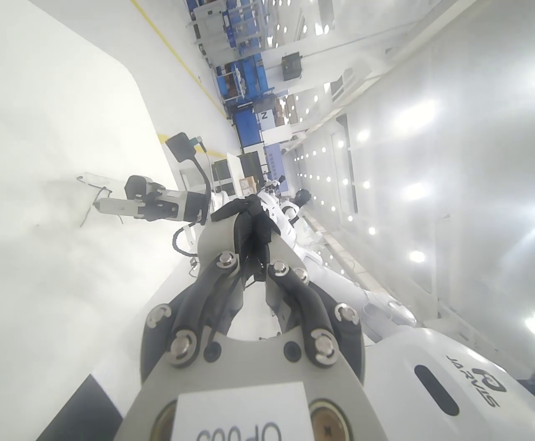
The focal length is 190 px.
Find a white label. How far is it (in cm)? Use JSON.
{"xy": [273, 412], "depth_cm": 4.7}
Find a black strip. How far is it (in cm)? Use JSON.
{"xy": [443, 399], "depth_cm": 28.9}
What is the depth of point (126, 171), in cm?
46.1
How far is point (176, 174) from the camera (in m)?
2.027
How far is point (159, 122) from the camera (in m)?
1.924
